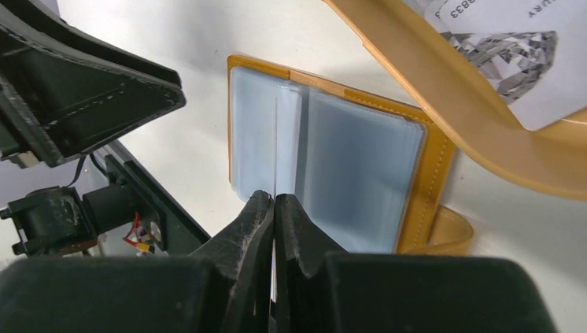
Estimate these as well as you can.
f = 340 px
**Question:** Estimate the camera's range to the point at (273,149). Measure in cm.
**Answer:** 22.5 centimeters

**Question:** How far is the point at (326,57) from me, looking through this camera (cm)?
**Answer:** 18.0 centimeters

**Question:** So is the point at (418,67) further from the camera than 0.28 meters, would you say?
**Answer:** Nope

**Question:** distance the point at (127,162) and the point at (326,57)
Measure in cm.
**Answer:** 39.8 centimeters

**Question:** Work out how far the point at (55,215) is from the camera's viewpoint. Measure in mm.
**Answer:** 411 millimeters

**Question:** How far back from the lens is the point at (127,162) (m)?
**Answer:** 0.478 meters

